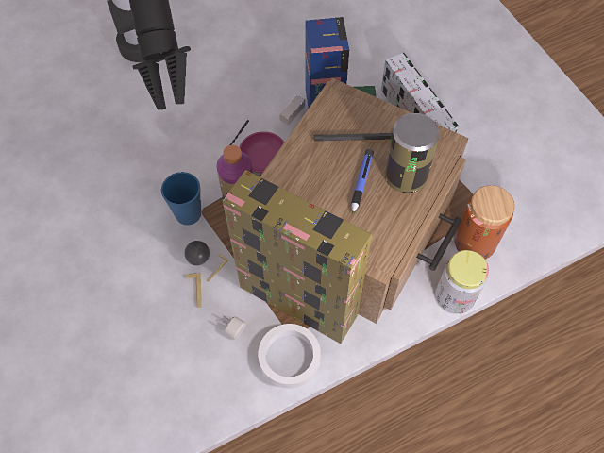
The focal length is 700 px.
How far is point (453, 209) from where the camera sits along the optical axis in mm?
1253

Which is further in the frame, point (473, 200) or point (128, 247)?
point (128, 247)

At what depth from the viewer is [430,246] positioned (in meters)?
1.218

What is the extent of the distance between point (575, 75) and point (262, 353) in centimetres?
167.6

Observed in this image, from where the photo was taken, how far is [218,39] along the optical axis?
1.445 m

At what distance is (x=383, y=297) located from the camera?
106.3cm

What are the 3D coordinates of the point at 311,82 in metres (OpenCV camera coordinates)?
(0.018, -0.256, 1.250)

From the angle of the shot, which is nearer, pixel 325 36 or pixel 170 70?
pixel 170 70

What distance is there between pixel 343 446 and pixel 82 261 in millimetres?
868

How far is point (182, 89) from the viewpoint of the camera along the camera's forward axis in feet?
3.479

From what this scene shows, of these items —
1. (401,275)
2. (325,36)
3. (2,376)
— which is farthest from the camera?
(325,36)

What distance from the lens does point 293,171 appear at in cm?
110.2

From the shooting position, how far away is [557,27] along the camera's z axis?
7.861 feet

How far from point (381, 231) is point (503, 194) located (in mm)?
212

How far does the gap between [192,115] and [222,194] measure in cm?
19.3

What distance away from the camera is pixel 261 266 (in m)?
1.045

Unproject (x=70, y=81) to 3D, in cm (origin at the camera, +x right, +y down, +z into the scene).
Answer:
(-46.0, -28.7, 139.4)
